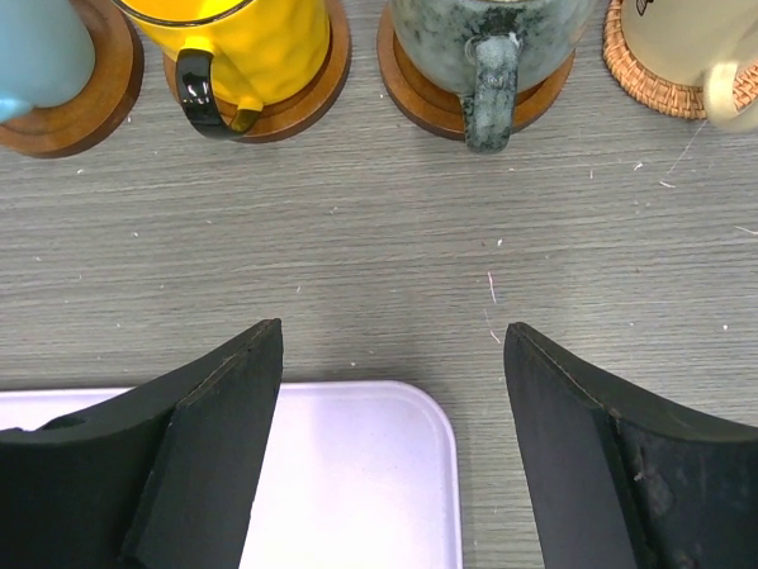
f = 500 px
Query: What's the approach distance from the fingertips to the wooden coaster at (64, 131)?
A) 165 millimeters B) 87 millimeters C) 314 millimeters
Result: A)
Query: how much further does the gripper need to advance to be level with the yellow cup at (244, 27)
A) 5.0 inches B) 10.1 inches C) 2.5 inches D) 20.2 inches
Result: A)
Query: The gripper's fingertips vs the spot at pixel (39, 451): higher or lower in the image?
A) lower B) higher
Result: B)
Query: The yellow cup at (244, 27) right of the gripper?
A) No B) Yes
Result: A)
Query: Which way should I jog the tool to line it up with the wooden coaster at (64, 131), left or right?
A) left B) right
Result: A)
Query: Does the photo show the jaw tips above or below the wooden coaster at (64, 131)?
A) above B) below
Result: B)
